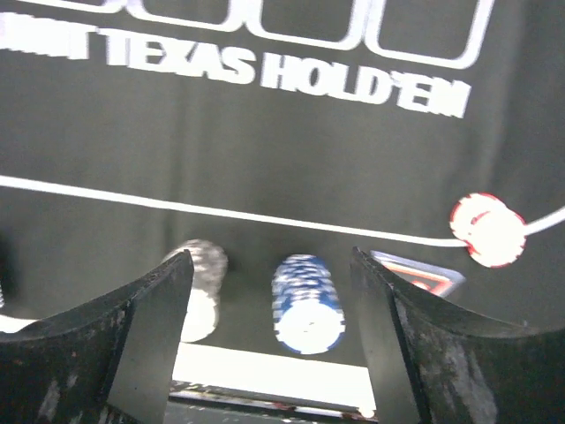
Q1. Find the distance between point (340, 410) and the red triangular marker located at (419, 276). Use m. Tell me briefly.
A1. Just about 0.158 meters.

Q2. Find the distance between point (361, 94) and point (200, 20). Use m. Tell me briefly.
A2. Just about 0.117 meters.

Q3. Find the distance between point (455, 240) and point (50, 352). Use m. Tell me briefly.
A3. Just about 0.269 meters.

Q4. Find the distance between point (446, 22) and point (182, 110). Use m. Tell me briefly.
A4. Just about 0.185 meters.

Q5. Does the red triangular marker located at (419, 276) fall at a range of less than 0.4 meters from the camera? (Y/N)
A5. Y

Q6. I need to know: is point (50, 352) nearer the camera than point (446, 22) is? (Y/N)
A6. Y

